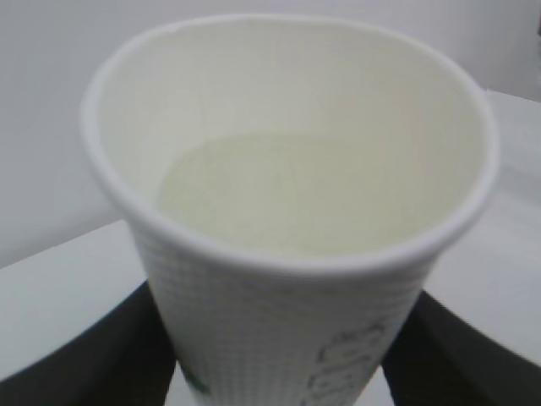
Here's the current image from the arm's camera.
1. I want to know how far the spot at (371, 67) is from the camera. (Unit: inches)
4.5in
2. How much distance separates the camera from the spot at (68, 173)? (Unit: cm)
36.5cm
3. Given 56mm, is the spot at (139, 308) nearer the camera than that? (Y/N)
N
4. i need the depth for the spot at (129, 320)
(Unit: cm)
8.9cm
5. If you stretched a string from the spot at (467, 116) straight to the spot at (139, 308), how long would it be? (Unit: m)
0.085m
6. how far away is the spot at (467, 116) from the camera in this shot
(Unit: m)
0.094m
